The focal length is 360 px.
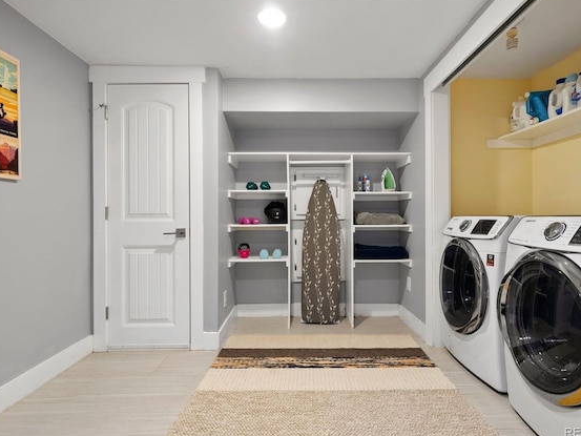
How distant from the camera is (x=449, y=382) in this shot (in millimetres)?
2162

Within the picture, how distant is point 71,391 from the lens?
85.8 inches

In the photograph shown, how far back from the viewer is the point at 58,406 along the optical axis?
2.02 metres

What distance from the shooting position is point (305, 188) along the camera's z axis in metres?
3.59

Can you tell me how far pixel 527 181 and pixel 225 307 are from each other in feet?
9.17

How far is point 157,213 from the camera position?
2.85 m

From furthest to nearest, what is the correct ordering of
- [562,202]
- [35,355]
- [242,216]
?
[242,216] → [562,202] → [35,355]

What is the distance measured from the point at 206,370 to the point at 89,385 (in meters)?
0.70

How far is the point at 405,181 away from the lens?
3.44 meters

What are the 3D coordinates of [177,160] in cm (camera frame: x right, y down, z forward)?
(-88, -45, 284)

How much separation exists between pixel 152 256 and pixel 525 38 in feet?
10.1

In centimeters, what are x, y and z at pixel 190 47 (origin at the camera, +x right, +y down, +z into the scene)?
(-68, -117, 251)

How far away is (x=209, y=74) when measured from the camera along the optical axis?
2863 mm

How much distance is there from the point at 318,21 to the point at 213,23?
63cm

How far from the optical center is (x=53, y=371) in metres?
2.35

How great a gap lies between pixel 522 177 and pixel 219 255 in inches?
104

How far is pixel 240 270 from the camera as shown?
3.66 m

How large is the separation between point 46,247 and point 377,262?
254cm

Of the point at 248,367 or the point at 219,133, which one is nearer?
the point at 248,367

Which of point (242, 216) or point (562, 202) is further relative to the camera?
point (242, 216)

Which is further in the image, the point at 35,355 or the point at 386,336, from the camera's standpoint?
the point at 386,336

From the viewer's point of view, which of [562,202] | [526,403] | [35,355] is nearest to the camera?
[526,403]

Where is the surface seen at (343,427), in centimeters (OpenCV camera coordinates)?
(25, 101, 175)
